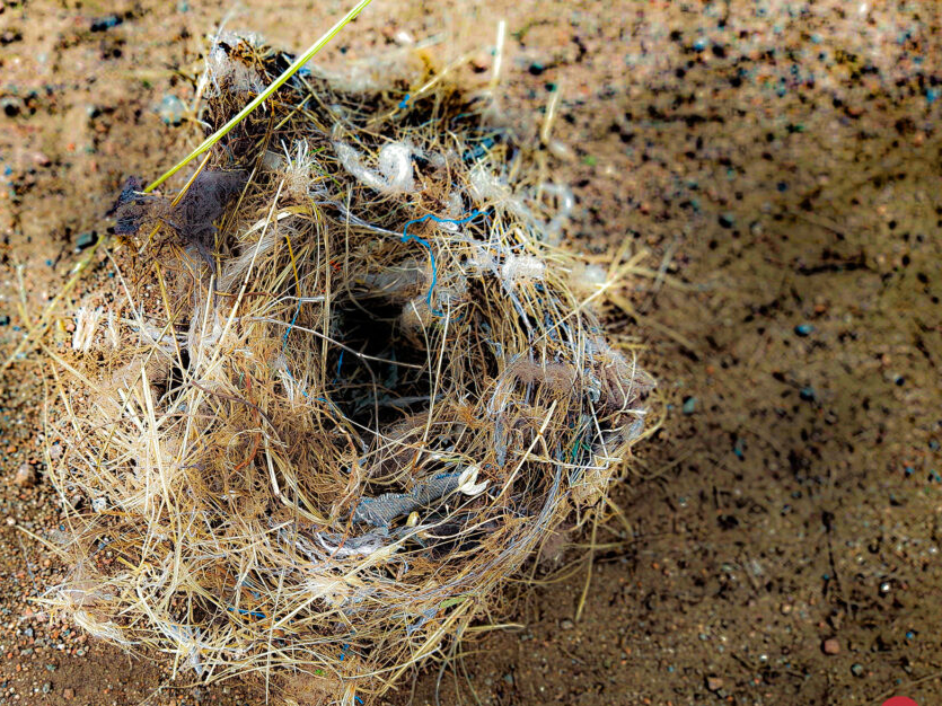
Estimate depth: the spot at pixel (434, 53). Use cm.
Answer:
19.0 centimeters
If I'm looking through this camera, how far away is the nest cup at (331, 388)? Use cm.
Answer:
17.6 centimeters
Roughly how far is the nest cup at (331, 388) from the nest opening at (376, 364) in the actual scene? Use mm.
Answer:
16 millimeters
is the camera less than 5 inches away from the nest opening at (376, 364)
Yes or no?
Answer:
no
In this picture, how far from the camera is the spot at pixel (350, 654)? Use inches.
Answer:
6.6 inches
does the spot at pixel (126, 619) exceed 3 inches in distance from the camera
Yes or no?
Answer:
yes
